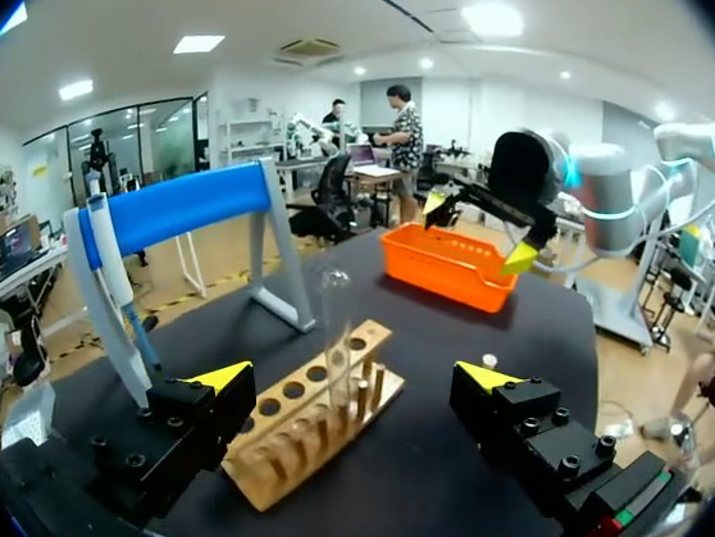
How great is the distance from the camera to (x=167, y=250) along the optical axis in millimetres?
2606

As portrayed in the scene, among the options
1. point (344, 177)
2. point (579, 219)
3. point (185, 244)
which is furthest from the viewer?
point (185, 244)

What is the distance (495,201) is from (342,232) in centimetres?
150.7

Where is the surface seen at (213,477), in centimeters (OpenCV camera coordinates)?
(-15.6, 23.0, 20.0)

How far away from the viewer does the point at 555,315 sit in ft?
1.526

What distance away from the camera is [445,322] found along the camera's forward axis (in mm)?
464

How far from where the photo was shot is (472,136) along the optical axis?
176.56 inches

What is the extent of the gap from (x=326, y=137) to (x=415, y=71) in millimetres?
3260

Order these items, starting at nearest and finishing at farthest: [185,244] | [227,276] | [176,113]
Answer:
1. [227,276]
2. [185,244]
3. [176,113]

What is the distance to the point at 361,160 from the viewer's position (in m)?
2.332

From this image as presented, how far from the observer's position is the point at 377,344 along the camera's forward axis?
0.988 ft

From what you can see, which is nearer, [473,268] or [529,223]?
[529,223]

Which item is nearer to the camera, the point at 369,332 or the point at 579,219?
the point at 369,332

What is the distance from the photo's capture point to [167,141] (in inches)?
159.75

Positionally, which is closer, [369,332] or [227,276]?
[369,332]

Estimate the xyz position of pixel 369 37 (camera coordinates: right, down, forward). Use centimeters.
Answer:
(19.1, -323.4, 279.7)

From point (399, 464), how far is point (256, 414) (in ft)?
0.532

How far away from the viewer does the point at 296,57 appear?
3488 millimetres

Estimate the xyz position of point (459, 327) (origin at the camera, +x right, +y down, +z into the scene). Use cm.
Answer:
(18.0, 10.4, 45.1)

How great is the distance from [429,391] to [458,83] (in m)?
5.738

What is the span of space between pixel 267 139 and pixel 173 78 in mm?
2338

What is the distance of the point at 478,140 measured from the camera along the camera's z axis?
4433mm

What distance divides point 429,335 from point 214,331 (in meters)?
0.372
